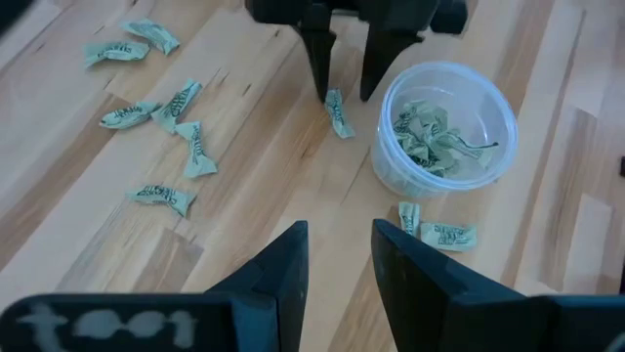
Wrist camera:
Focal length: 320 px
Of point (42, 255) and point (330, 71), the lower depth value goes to point (42, 255).
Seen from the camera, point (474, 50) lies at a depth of 37.2 cm.
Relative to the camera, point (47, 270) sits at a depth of 25.5 cm.
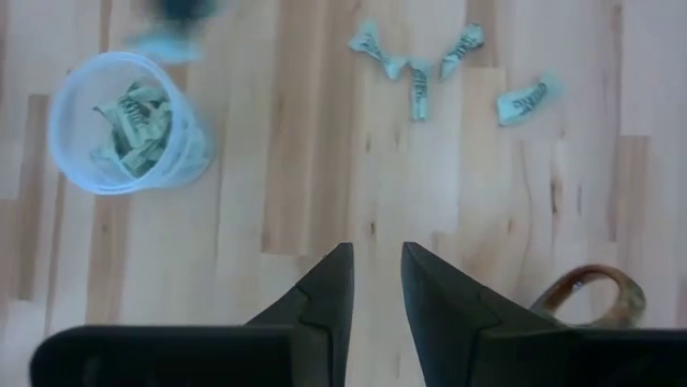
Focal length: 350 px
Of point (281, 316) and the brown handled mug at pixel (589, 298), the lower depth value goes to point (281, 316).
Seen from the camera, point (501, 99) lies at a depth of 29.9 cm.
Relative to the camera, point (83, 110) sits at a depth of 27.5 cm.
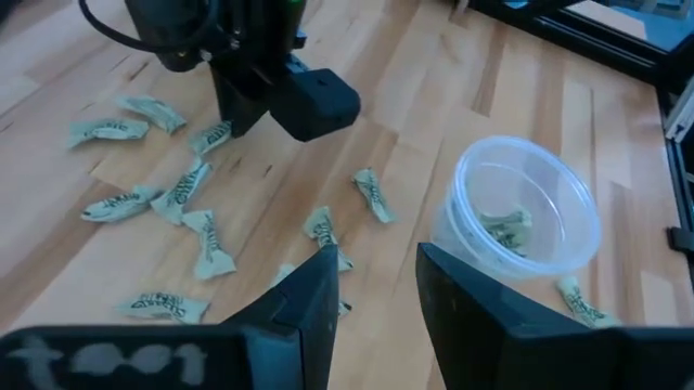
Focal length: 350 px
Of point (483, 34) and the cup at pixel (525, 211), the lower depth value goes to the cup at pixel (525, 211).
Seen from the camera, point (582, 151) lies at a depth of 40.8 cm.
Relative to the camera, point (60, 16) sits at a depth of 35.3 cm.
